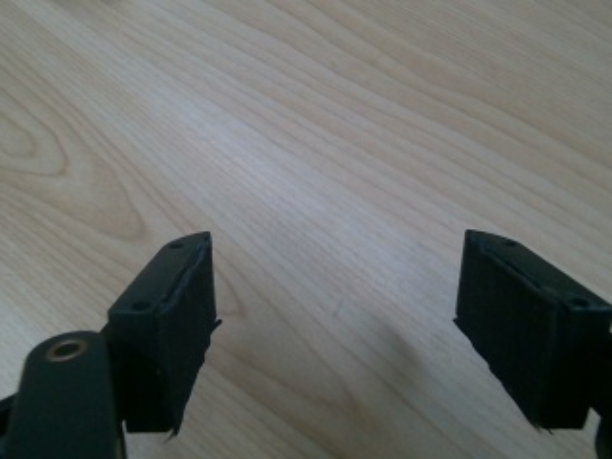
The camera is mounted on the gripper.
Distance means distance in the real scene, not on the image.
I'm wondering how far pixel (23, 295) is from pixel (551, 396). 14.1 cm
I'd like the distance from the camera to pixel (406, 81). 18.1 cm
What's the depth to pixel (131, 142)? 15.4 cm
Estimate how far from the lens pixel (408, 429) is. 12.2 cm
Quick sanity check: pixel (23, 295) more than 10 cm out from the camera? yes
